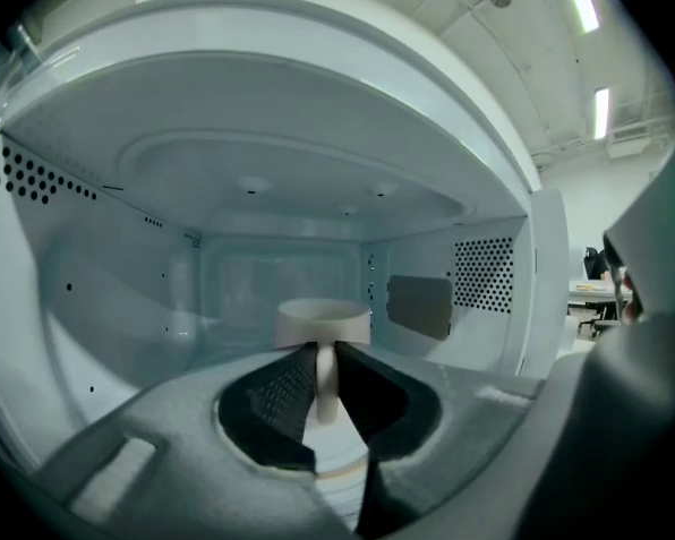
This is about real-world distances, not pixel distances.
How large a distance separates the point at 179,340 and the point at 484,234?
366mm

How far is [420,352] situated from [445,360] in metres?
0.04

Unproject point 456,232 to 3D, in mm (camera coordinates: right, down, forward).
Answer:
(125, -37, 156)

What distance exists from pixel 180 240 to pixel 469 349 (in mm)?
359

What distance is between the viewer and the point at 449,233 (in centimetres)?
16.5

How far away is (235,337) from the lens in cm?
24.0

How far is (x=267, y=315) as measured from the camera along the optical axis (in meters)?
0.26

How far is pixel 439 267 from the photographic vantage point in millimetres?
178

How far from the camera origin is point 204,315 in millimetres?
219

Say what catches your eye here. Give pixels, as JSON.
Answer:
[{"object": "cup", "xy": [323, 316]}]

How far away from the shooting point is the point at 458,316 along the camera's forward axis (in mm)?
156

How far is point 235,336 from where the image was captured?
24.0 centimetres

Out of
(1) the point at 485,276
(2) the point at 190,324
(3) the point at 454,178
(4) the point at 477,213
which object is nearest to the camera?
(3) the point at 454,178

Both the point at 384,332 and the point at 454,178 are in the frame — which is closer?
the point at 454,178

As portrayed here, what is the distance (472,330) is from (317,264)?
0.24 metres

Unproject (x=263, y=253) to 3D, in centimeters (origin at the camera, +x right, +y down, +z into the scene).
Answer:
(-11.9, -2.7, 25.9)

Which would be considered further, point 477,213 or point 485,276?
point 485,276

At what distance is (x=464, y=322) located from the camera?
14.9 cm
